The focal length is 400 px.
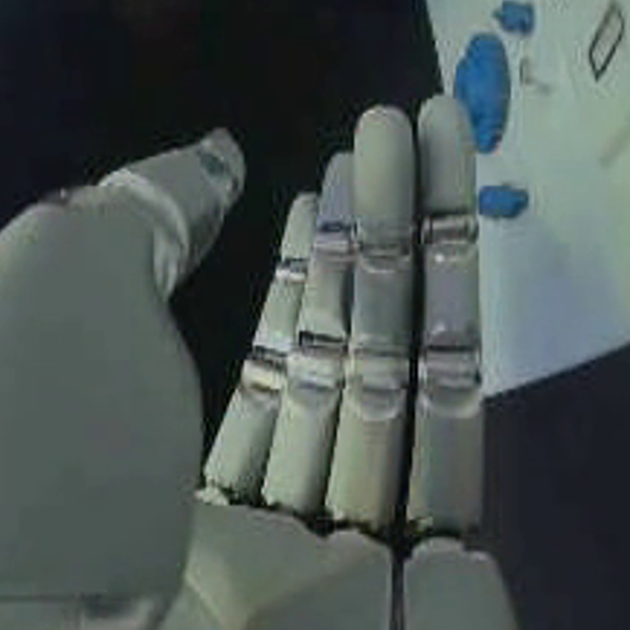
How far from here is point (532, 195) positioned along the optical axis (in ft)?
0.646

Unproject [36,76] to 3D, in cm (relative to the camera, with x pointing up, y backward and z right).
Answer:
(48.5, -73.1, -67.0)

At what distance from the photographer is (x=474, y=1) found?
236 mm

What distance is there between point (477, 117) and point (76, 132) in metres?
0.783

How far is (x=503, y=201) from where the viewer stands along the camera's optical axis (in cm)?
20.3

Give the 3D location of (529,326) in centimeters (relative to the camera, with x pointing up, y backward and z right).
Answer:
(-0.7, -20.5, 11.7)

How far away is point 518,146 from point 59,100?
35.74 inches

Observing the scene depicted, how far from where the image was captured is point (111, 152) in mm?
670

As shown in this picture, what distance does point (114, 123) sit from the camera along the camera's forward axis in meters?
0.683

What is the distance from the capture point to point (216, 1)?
72.7cm

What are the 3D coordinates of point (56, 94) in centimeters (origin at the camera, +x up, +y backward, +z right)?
(41.8, -71.3, -58.1)

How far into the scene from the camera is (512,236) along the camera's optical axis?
22.3 cm

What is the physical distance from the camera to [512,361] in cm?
22.4

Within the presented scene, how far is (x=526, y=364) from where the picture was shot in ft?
0.680

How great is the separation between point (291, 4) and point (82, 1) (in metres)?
0.575
